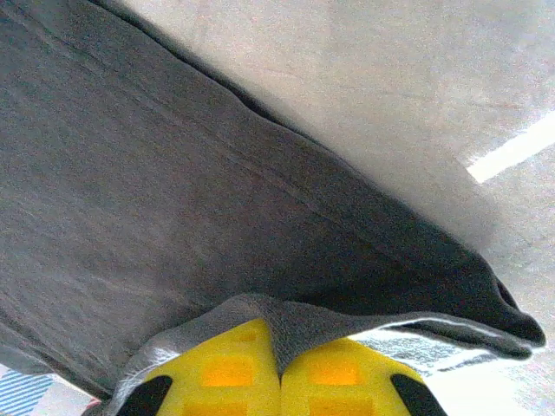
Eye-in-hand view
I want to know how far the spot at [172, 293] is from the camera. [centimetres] About 19.0cm.
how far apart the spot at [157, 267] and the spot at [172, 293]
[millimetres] Roughly 21mm in a straight line.
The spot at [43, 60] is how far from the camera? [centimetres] Depth: 11.1cm.
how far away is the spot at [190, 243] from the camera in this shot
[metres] The spot at [190, 243] sits about 0.155m away.
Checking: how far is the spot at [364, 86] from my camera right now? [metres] Approximately 0.089m.
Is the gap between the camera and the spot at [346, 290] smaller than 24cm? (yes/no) Yes
